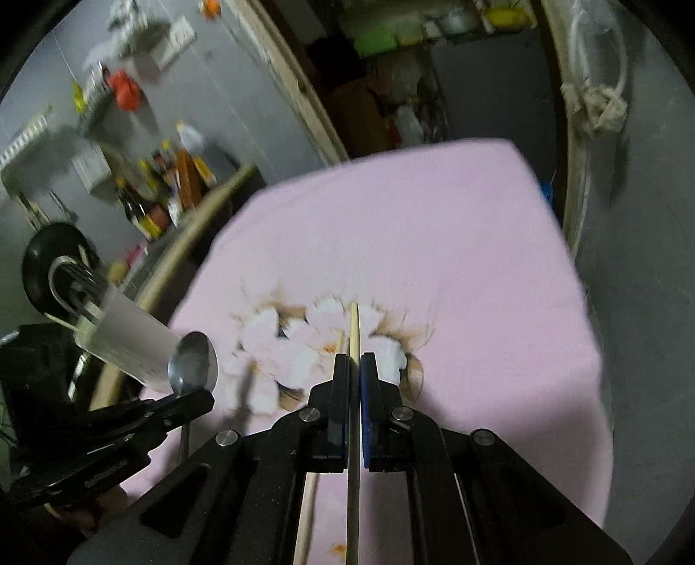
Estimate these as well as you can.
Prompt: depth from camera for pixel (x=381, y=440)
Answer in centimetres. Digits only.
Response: 7.6

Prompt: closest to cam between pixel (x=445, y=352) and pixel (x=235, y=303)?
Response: pixel (x=445, y=352)

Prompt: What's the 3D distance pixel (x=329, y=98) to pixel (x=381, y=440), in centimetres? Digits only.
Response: 83.7

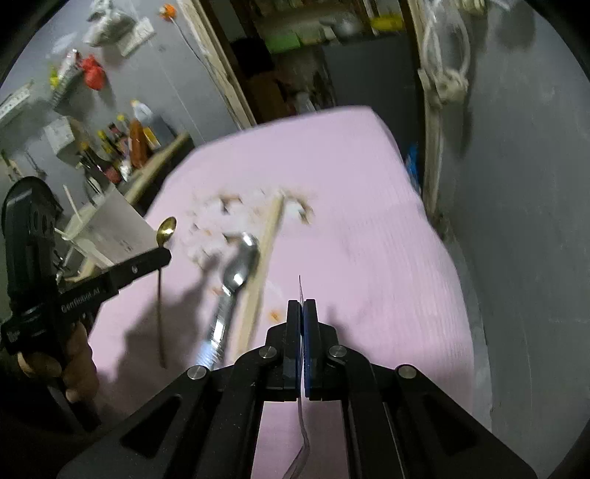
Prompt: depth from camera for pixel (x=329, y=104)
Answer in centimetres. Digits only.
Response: 135.4

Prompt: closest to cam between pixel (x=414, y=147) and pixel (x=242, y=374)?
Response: pixel (x=242, y=374)

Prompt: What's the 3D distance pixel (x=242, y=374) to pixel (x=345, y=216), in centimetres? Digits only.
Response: 19.4

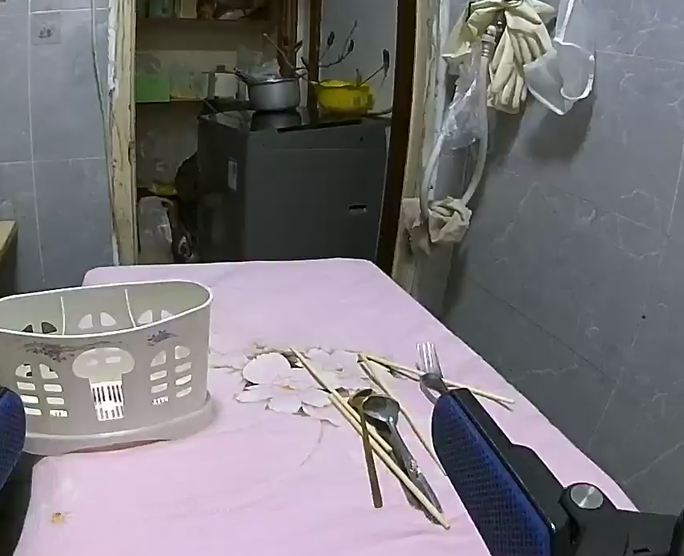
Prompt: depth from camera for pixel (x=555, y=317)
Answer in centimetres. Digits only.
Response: 100.6

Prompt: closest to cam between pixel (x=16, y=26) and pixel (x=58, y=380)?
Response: pixel (x=58, y=380)

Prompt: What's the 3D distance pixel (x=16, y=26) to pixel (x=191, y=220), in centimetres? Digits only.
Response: 129.3

